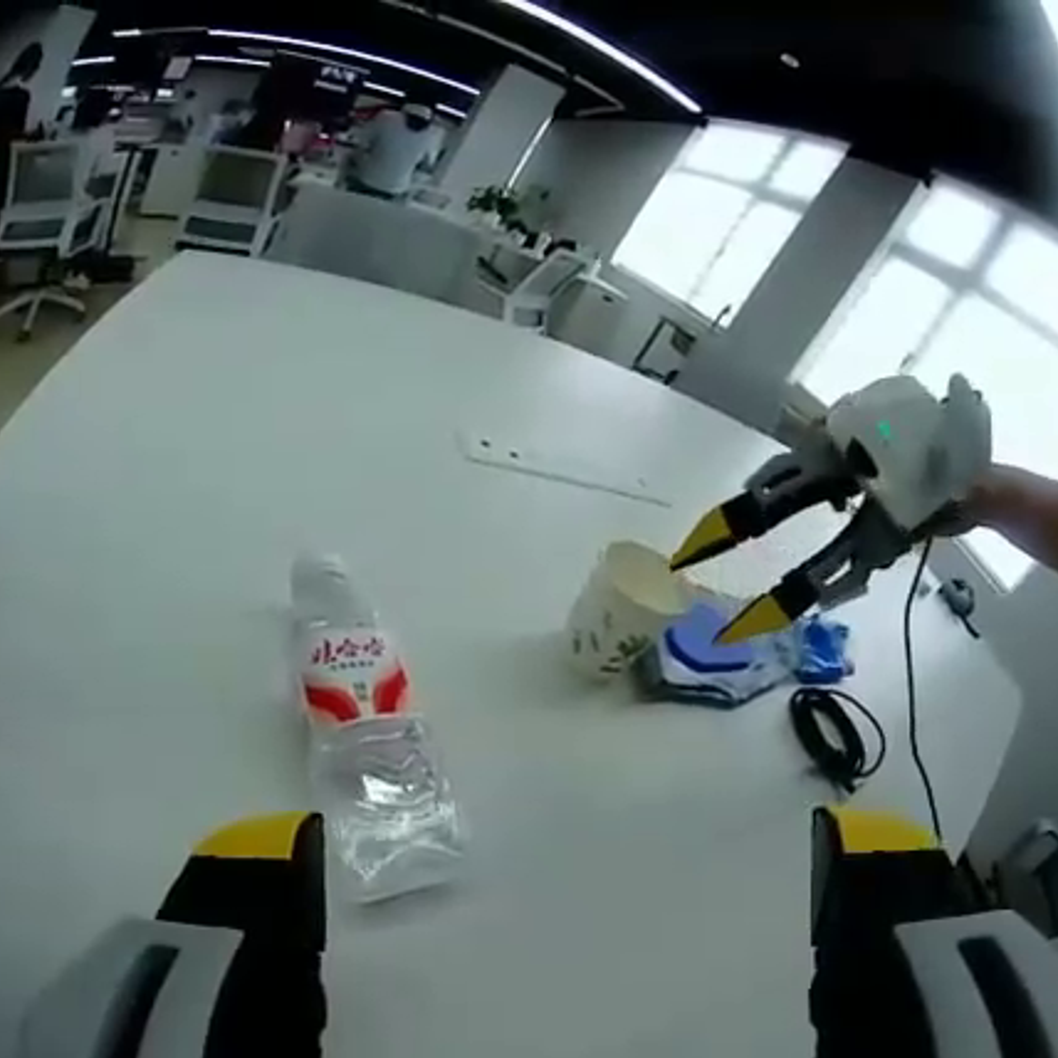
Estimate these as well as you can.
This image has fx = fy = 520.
Q1. Should the photographer's focus distance for the bottle near [374, 767] be set nearer or farther compared with that for the paper cup?
A1. Nearer.

Q2. If a photographer sorted just the bottle near [374, 767] and the paper cup into near and far layers, would the bottle near [374, 767] go in the background or the foreground?
A2. The foreground.

Q3. If you trim the photo inward from its left edge, which gets cut off first, the paper cup or the bottle near [374, 767]?
A3. The bottle.

Q4. Which should a helper touch first if told to work through the objects from right to left in this photo, the paper cup or the bottle near [374, 767]?
A4. The paper cup.

